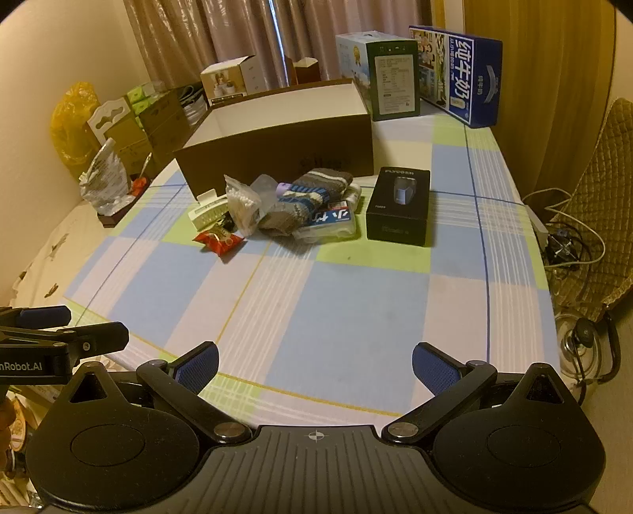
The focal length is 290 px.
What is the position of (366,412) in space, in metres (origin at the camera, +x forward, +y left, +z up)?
(0.254, -0.048, -0.130)

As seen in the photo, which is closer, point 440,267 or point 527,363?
point 527,363

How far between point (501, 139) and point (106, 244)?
3.543 feet

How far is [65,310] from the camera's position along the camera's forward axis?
0.197 metres

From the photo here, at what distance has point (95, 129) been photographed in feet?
3.672

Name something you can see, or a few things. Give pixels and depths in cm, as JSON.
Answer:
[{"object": "tissue pack", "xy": [330, 223], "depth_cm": 38.7}, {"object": "open brown box", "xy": [277, 146], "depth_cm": 44.7}, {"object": "black boxed shaver", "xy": [400, 206], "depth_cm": 36.5}, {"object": "red snack packet", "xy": [218, 240], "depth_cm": 40.8}]

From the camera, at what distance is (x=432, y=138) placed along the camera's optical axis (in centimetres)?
55.0

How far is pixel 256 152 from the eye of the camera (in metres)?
0.455

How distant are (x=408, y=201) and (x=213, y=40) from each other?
1.732 metres

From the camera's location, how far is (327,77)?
1.386 m

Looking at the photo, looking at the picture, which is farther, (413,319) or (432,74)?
(432,74)

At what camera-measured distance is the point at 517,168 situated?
751mm

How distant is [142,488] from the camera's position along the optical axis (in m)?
0.035

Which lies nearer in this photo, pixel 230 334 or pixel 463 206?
pixel 230 334

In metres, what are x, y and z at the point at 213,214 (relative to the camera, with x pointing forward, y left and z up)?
(0.475, 0.175, 0.101)

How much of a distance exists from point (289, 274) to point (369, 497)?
0.345m

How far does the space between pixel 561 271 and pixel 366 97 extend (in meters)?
0.721

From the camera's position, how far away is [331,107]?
1.994 feet
